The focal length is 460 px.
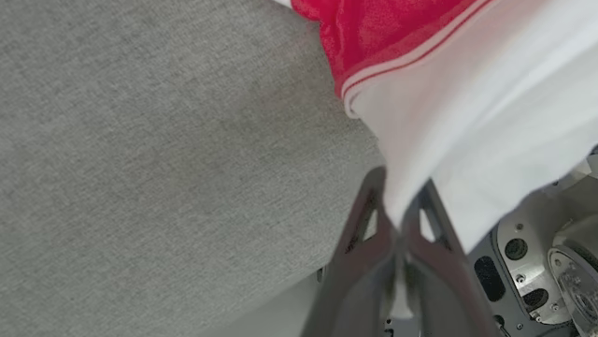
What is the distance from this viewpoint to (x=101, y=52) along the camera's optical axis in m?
0.205

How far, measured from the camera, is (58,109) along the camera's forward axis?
210mm

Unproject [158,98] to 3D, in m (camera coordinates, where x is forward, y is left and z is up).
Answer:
(0.212, 0.058, 0.030)

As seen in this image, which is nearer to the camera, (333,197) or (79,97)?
(79,97)

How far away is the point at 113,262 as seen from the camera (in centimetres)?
23.4

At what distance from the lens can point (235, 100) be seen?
0.708ft

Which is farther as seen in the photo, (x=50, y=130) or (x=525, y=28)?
(x=50, y=130)

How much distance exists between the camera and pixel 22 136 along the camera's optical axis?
0.212 m

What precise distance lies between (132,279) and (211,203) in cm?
5.1

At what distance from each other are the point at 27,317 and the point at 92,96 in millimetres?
107

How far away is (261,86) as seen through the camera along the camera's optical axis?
215 millimetres

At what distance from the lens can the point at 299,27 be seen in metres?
0.208

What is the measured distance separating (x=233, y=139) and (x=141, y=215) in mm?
54

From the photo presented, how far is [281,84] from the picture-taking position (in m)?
0.215

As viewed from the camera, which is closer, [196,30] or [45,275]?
[196,30]

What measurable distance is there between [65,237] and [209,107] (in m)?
0.085

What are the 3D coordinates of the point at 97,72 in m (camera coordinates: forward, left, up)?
(0.207, 0.080, 0.040)
